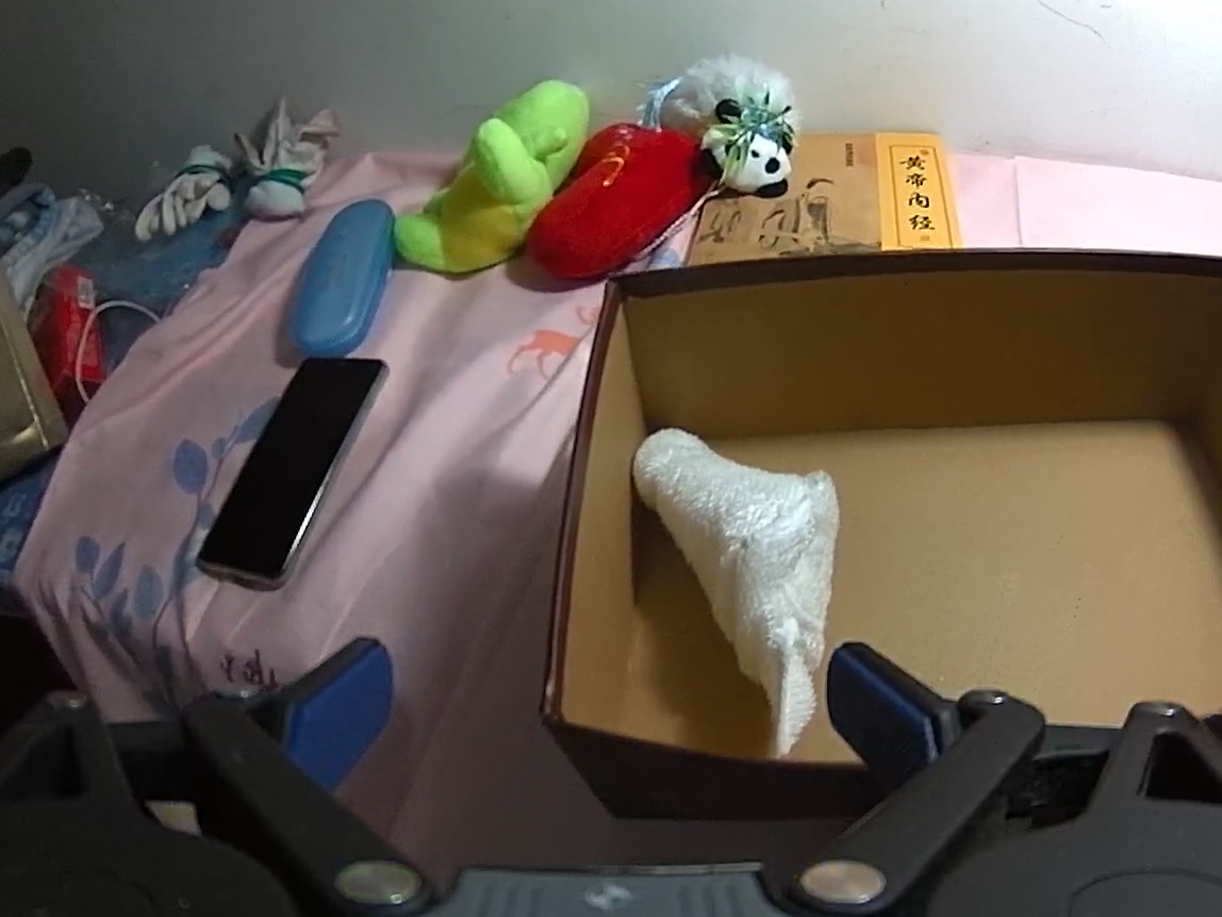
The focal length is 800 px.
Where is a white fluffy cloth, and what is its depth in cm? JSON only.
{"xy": [757, 537], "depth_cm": 29.8}
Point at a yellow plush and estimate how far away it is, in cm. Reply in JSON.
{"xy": [526, 147], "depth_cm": 54.9}
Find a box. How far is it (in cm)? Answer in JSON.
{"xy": [1106, 478], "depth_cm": 35.2}
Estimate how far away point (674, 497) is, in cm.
34.2
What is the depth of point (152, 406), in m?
0.556
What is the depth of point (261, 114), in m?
0.706
